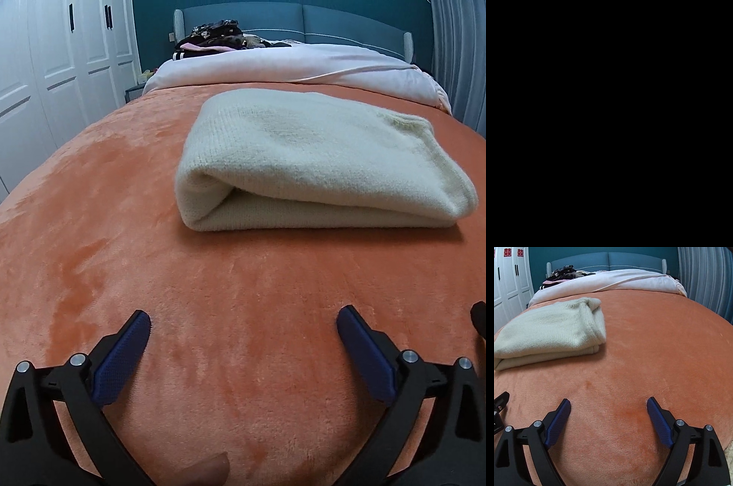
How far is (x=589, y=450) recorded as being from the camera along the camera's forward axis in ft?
0.268

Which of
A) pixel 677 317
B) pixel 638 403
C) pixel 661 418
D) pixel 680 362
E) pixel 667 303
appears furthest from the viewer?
pixel 667 303

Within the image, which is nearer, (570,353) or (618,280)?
(570,353)

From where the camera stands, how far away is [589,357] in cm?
17.5

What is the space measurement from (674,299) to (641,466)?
0.985m

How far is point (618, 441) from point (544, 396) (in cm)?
10.4

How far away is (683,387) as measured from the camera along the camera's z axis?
0.428 ft

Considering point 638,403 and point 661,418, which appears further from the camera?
point 638,403

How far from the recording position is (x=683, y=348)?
0.640 feet

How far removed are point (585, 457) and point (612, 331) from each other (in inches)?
8.92

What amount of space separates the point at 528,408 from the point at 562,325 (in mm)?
138

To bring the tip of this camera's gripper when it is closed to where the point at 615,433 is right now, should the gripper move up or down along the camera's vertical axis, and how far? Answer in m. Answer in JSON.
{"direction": "down", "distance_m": 0.022}

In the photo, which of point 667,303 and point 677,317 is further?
point 667,303

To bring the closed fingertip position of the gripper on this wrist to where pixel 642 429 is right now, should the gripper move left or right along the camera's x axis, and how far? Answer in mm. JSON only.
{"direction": "right", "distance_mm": 32}

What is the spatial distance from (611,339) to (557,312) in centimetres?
12.4

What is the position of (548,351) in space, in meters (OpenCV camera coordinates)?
(-0.097, -0.024, 0.152)

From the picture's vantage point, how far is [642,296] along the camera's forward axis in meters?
0.601

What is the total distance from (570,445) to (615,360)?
12.8 cm

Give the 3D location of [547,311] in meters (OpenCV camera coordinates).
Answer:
(-0.139, -0.120, 0.194)

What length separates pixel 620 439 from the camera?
90 mm

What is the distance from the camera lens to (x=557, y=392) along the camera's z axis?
128 millimetres

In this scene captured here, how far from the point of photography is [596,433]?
9.4 cm

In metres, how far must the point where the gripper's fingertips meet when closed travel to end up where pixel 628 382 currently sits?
0.033

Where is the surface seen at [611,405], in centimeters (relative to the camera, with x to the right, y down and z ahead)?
(-0.2, 4.1, 11.6)

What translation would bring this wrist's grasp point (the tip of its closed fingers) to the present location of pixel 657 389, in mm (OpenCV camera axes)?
(58, -13, 3)

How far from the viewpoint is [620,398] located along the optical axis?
0.404 ft

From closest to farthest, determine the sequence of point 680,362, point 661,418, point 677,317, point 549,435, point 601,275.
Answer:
point 549,435
point 661,418
point 680,362
point 677,317
point 601,275
